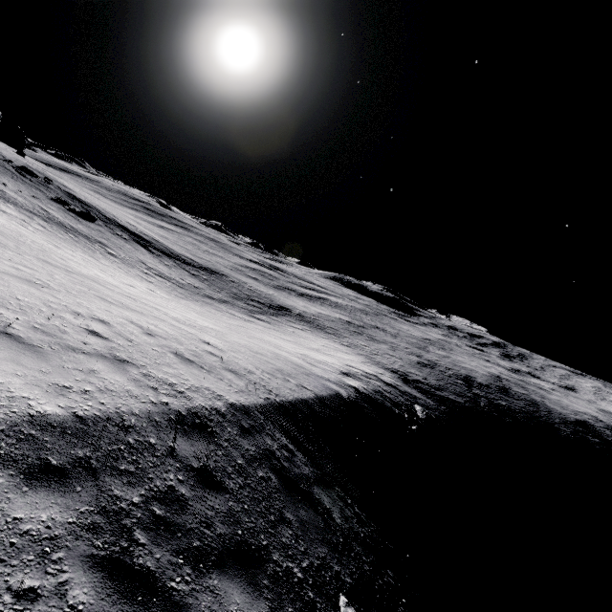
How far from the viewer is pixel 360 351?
40.4 meters

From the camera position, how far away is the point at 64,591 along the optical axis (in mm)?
2734

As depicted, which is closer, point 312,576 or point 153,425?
point 153,425

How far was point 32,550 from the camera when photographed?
2.78m

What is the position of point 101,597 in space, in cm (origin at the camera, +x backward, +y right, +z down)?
(-291, -194, 277)

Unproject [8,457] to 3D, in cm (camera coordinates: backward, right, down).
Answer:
(-320, -311, 158)

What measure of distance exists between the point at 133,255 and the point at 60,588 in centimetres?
3697

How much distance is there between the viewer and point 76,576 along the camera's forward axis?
2883 mm

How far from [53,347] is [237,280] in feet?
163

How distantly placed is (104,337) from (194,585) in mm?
5316

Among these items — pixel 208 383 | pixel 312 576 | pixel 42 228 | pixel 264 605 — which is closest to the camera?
pixel 264 605

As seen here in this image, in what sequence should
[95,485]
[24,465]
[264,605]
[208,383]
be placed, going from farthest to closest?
1. [208,383]
2. [264,605]
3. [95,485]
4. [24,465]

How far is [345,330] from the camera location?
51.6m

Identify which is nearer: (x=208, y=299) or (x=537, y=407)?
(x=208, y=299)

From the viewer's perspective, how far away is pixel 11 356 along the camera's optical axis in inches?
177

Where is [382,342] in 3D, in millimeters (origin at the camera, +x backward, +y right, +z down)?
(-53594, 13315, 6448)

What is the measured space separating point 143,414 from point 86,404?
902 millimetres

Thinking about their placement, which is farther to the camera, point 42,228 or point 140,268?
point 140,268

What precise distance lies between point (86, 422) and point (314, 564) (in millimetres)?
4754

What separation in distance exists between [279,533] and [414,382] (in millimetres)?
34357

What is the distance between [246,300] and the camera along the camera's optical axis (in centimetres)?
4312

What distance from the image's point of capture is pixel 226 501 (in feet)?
16.8

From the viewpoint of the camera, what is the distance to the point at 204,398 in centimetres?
690
